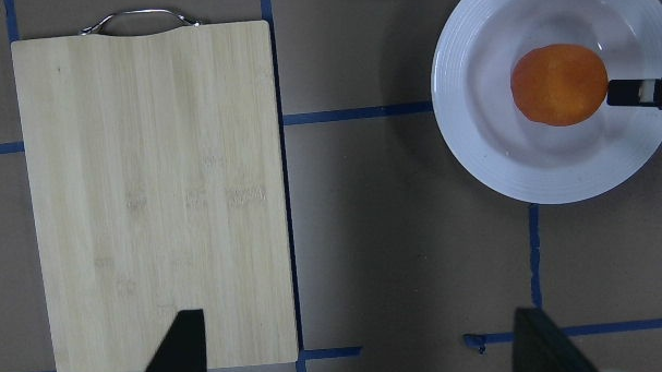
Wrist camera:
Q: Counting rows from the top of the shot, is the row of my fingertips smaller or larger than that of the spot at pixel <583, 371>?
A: Smaller
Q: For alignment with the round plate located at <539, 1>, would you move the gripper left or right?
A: right
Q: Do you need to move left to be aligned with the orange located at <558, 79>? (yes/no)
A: No
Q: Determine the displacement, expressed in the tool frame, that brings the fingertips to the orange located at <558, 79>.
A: 7.2 inches to the right / 3.1 inches up / 10.2 inches forward
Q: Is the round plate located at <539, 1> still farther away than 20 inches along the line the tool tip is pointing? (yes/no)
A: No
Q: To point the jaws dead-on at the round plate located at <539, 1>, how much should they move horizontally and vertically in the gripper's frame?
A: 7.3 inches to the right / 5.8 inches up
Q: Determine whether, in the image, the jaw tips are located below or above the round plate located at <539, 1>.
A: Below
